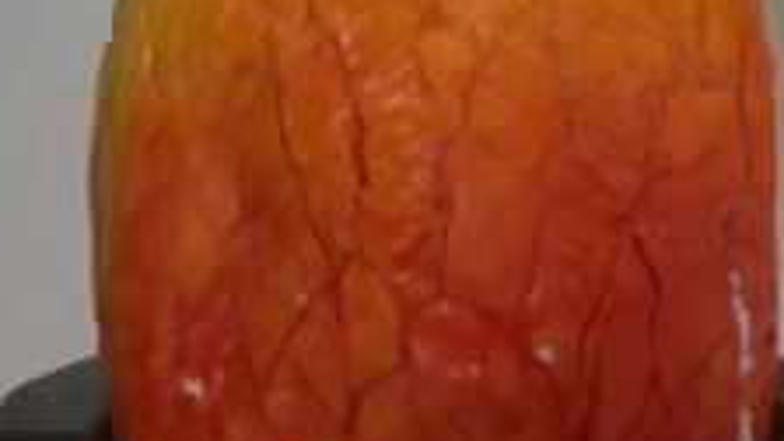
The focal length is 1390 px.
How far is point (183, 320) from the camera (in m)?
0.07
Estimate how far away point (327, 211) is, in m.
0.07
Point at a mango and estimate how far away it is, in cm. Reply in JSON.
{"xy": [446, 372], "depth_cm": 6.6}
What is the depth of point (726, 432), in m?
0.07
